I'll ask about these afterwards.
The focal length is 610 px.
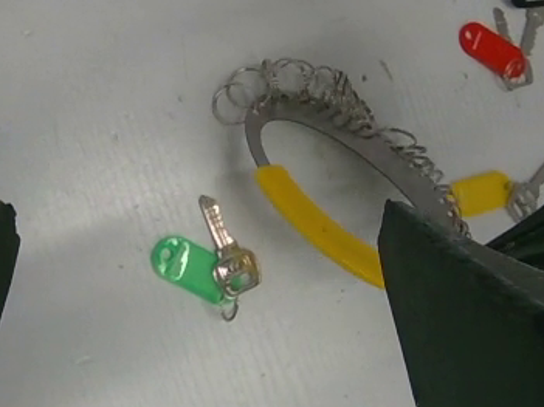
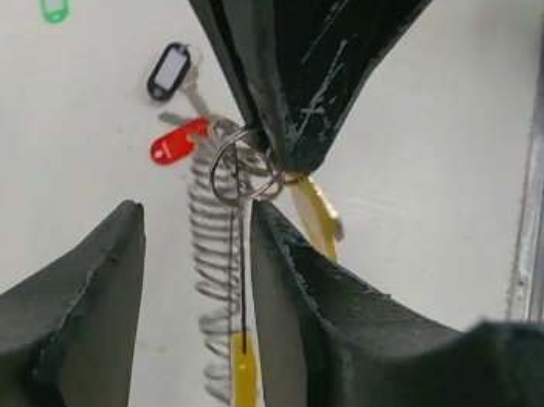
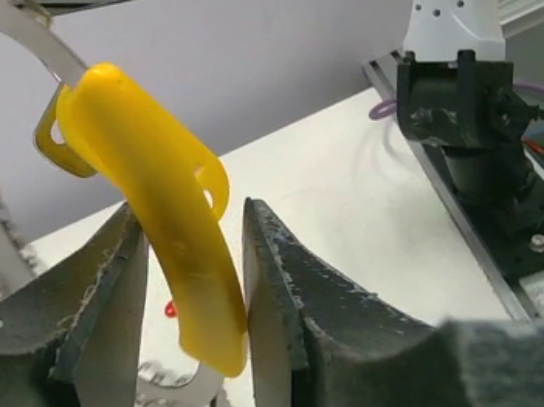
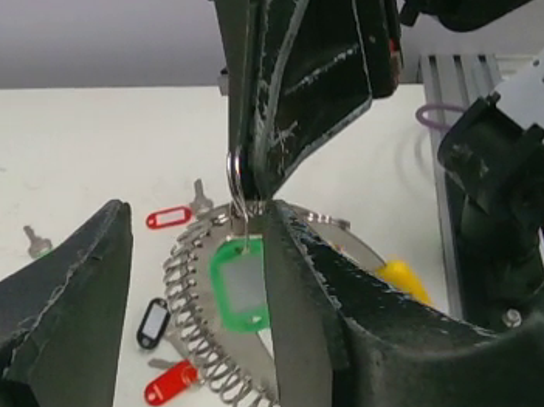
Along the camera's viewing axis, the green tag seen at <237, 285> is 19cm out.
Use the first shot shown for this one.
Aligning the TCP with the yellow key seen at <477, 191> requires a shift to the right.
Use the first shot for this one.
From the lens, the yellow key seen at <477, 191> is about 36cm away.
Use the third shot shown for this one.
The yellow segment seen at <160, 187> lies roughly 4cm from the fingertips.
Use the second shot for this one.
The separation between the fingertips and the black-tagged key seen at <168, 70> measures 31cm.
